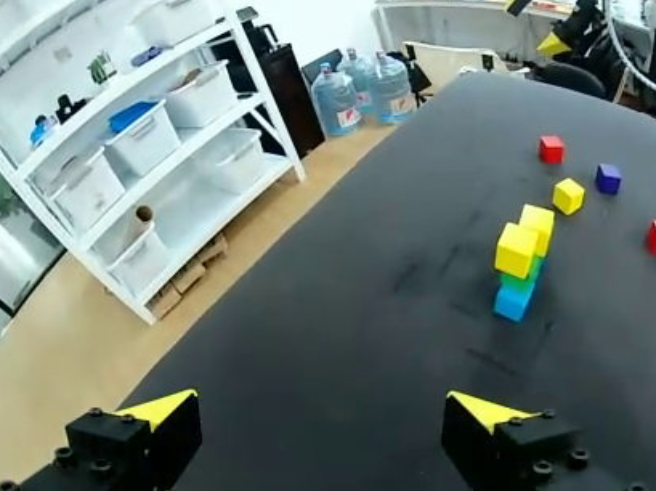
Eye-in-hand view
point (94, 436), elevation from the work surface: 0.241 m
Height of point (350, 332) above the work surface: 0.000 m
